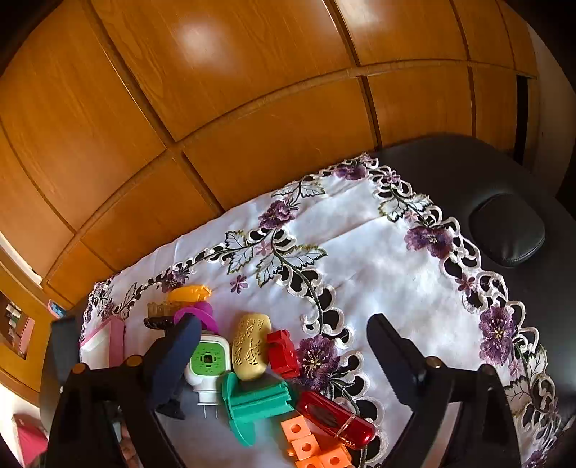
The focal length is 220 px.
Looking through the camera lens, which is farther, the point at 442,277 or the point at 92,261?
the point at 92,261

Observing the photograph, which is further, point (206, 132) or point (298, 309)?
point (206, 132)

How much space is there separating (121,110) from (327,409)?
1.740ft

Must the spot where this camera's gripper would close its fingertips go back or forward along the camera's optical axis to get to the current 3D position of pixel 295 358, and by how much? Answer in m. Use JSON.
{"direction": "forward", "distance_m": 0.067}

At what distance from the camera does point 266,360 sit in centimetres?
19.5

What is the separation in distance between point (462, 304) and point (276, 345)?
0.622 ft

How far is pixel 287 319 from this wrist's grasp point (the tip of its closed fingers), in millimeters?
113

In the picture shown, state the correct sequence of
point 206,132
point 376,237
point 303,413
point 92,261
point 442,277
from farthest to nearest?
point 92,261, point 206,132, point 376,237, point 442,277, point 303,413

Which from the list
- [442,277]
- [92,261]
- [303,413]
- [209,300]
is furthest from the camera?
[92,261]

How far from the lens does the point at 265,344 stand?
203mm

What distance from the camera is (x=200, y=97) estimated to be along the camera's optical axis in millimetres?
302

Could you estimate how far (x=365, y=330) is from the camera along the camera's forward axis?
7.65 inches

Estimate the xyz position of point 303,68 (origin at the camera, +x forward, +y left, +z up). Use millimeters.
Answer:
(297, -36, 329)

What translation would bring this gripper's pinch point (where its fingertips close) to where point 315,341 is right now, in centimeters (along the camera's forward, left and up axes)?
(7.6, -3.1, -5.3)

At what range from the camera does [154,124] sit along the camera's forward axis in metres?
0.31

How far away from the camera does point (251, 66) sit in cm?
28.1

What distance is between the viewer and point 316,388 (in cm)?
17.4

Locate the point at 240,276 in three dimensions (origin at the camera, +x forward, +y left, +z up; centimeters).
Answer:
(30.2, 5.9, -3.5)

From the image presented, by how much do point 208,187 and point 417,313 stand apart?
426mm

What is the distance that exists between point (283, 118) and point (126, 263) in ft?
1.79

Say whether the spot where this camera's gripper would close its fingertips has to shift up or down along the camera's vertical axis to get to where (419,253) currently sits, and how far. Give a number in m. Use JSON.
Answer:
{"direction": "up", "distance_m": 0.034}

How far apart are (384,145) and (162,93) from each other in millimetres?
468

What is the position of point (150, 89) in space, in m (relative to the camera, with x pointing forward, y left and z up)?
(0.261, 0.236, 0.288)

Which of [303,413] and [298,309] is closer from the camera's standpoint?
[303,413]

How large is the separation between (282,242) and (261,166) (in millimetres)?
199

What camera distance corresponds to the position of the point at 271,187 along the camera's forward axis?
1.508ft

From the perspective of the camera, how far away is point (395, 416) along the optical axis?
129mm
